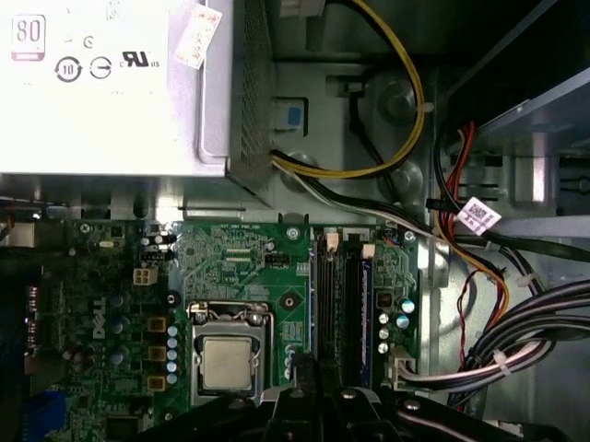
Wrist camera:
In this picture, how far from the camera is the processor socket at column 229, row 360, in cm?
Answer: Approximately 22 cm
Estimate depth: the silver power supply at column 111, row 83. (in cm)
Answer: Approximately 9 cm
farther from camera: the spot at column 159, row 102 or the motherboard at column 245, row 267?
Answer: The motherboard at column 245, row 267
Camera distance of the spot at column 363, row 413, in cm?
Answer: Approximately 10 cm
Which one's nearer, the spot at column 518, row 308 or the spot at column 520, row 384?
Answer: The spot at column 518, row 308
